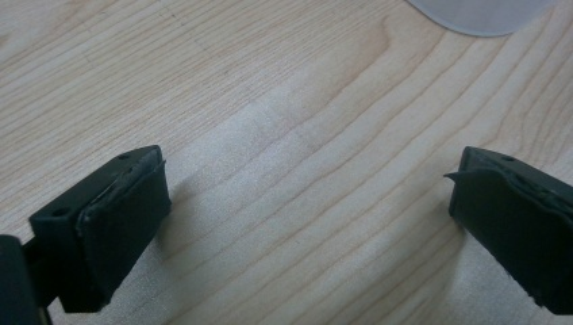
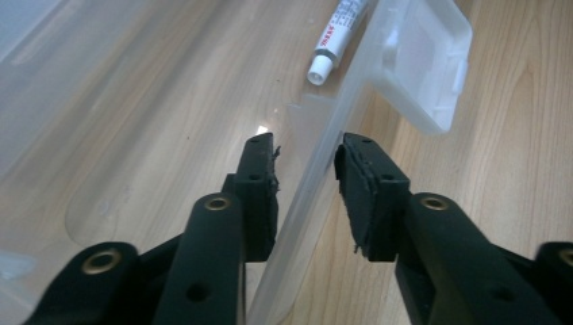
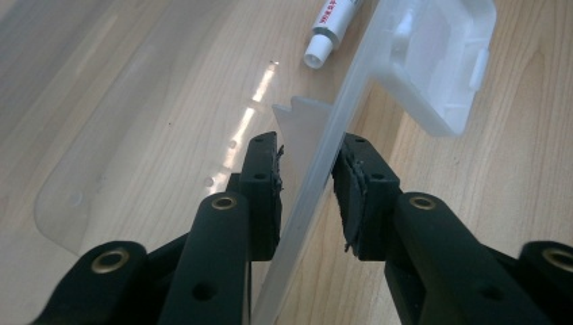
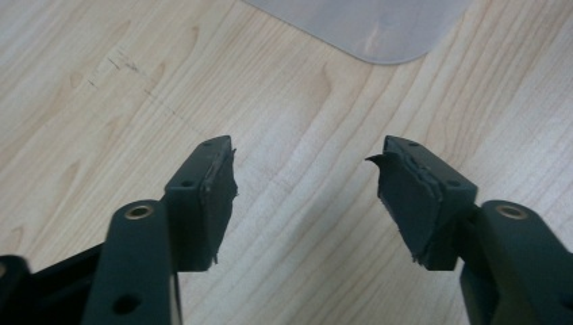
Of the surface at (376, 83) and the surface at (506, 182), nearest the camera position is the surface at (506, 182).
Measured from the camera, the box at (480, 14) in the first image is 5.1 inches away.
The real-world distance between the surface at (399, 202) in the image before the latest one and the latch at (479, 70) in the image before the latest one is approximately 3.5 inches.
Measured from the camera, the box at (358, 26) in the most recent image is 6.5 inches away.
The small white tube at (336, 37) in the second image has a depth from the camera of 8.2 inches.
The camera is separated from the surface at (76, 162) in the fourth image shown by 7.3 inches.
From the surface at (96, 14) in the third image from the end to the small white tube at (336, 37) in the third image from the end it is 10.2 inches.
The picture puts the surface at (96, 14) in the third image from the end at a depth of 11.9 inches.
